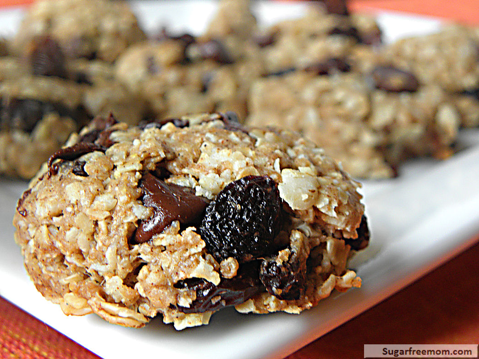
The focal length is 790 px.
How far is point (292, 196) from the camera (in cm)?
12.2
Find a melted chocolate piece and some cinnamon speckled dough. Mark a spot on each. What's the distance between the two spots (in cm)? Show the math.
Melted chocolate piece: pixel (223, 290), depth ≈ 11.6 cm
Cinnamon speckled dough: pixel (162, 265), depth ≈ 11.7 cm
Offset across the image ≈ 1.0 cm
Depth offset = 11.7 - 11.6 = 0.1 cm
Straight-line distance = √(offset across the image² + depth offset²) = √(1.0² + 0.1²) = 1.0 cm
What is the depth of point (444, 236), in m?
0.14
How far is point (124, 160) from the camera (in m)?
0.13
